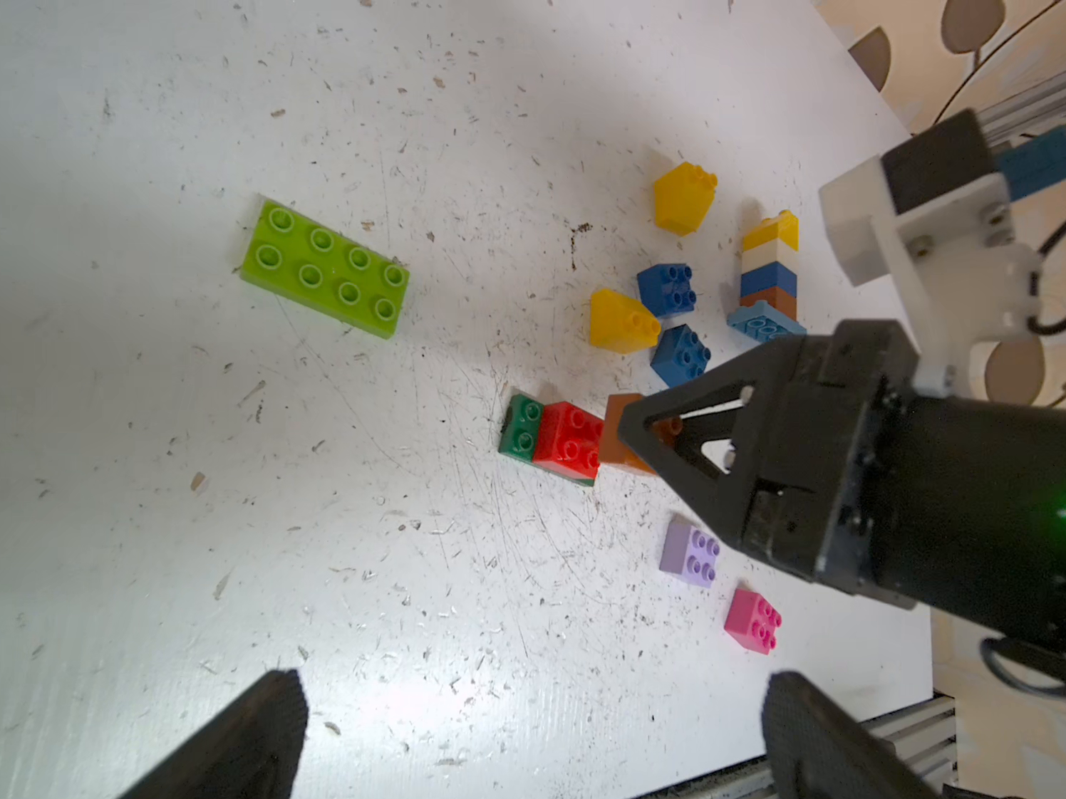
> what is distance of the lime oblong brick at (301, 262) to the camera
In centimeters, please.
19.9 cm
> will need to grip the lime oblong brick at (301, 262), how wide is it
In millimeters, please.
33 mm
